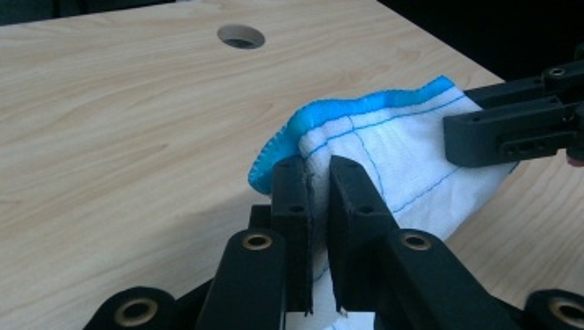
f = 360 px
Question: Depth reading at point (557, 272)?
Answer: 24.8 centimetres

Question: Depth reading at point (100, 303)?
Answer: 17.0 centimetres

Question: Depth reading at point (356, 120)?
Answer: 11.6 centimetres

Question: Depth reading at the cloth at (392, 154)?
Answer: 11.9 centimetres

Question: Depth reading at point (118, 206)?
Answer: 20.8 centimetres

Question: Depth reading at point (193, 270)?
Answer: 19.2 centimetres

Question: What's the straight distance from the cloth at (392, 154) over to point (457, 79)?
Answer: 34.1 centimetres

